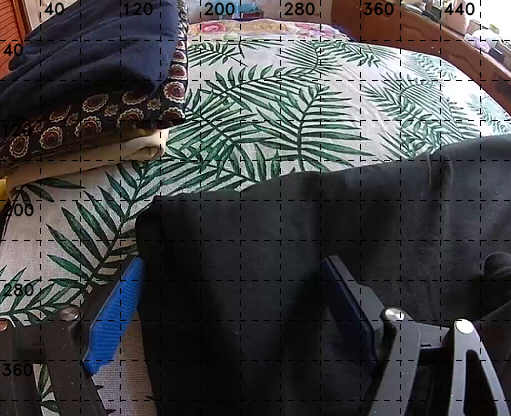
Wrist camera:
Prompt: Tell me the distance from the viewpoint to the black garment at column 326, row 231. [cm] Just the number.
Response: 11.9

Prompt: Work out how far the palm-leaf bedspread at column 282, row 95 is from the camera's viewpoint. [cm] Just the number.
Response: 21.4

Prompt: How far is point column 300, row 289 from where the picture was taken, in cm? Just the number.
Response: 10.5

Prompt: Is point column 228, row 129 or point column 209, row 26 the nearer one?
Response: point column 228, row 129

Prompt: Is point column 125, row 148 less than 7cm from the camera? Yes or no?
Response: no

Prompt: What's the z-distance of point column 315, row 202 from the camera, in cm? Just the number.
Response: 12.3

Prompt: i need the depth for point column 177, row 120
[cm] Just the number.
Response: 13.0

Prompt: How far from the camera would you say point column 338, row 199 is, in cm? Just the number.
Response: 12.3

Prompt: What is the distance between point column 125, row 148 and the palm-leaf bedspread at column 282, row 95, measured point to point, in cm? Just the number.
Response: 13.7

